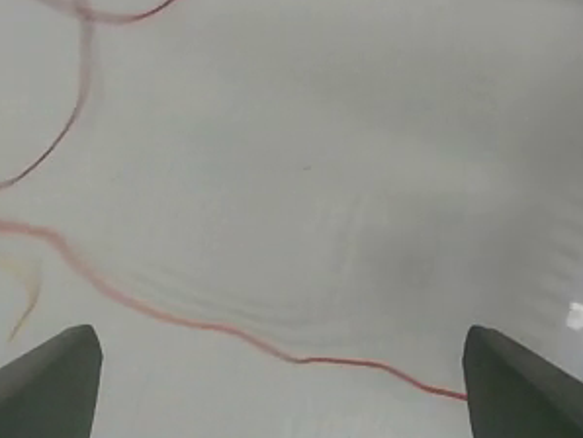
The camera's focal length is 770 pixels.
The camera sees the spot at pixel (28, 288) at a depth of 15.9 in.
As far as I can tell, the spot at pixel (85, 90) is 15.6 in from the camera.
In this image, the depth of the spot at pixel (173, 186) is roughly 15.1 in.
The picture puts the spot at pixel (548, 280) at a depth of 13.6 in.
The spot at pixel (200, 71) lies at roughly 15.1 in from the camera.
